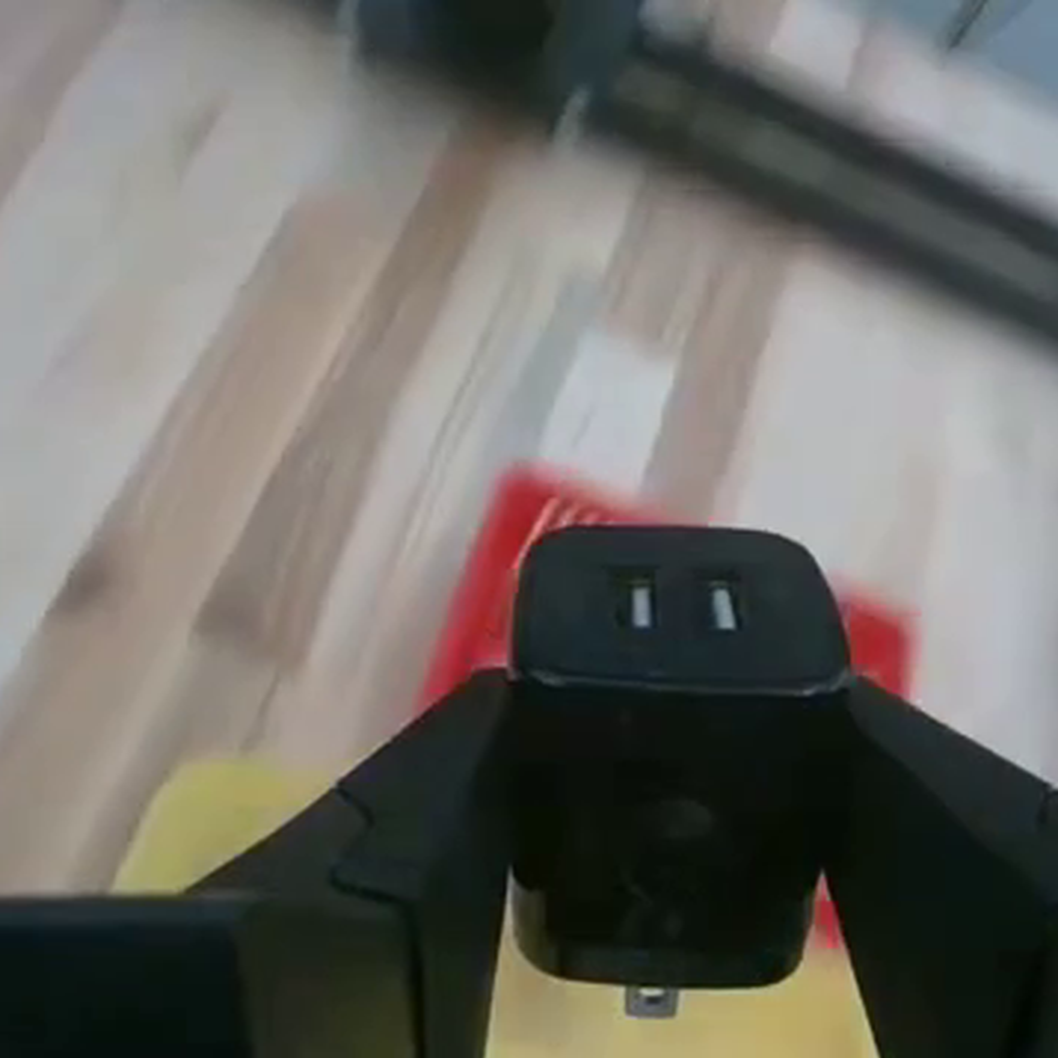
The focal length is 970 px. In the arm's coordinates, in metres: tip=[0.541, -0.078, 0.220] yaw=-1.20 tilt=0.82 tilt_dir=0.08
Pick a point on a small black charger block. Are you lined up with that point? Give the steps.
Small black charger block: pixel (680, 647)
Going straight down, the gripper lands at: (664, 703)
Offset right in the image ≈ -0.005 m
Offset up in the image ≈ 0.001 m
Image right, in the arm's axes = (cos(yaw), sin(yaw)) = (cos(-1.20), sin(-1.20)) = (0.362, -0.932)
Image up, in the arm's axes = (-sin(yaw), cos(yaw)) = (0.932, 0.362)
Move = offset right × image right + offset up × image up = -0.005 × (0.362, -0.932) + 0.001 × (0.932, 0.362) = (-0.001, 0.005) m
Goal = tip + move = (0.541, -0.078) + (-0.001, 0.005) = (0.540, -0.073) m
Length of the move = √((-0.001)² + 0.005²) = 0.005 m
Lined up (within 0.02 m)? 0.005 < 0.02, so yes
